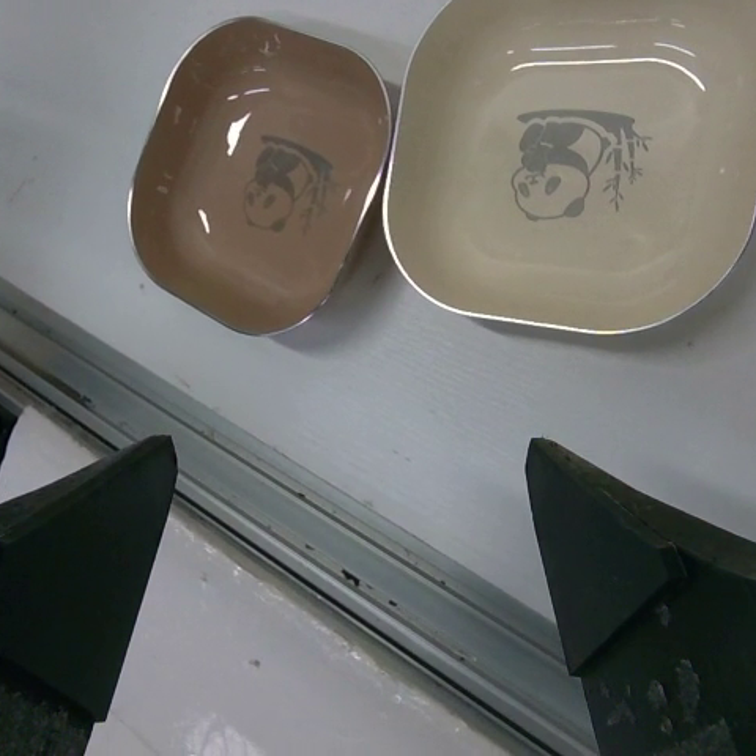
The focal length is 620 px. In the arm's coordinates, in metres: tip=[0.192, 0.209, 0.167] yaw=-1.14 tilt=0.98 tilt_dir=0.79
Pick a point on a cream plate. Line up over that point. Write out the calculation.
Cream plate: at (586, 158)
Going straight down, the gripper lands at: (513, 422)
Gap right in the picture: about 0.033 m
Gap up in the picture: about 0.116 m
Picture right, in the arm's axes = (cos(yaw), sin(yaw)) = (cos(-1.14), sin(-1.14)) = (0.418, -0.909)
Picture up, in the arm's axes = (-sin(yaw), cos(yaw)) = (0.909, 0.418)
Move = gap right * picture right + gap up * picture up = 0.033 * (0.418, -0.909) + 0.116 * (0.909, 0.418) = (0.119, 0.018) m
Goal = tip + move = (0.192, 0.209) + (0.119, 0.018) = (0.311, 0.227) m
Distance to move = sqrt(0.119^2 + 0.018^2) = 0.120 m
Lined up already (within 0.02 m)? 0.120 >= 0.02, so no
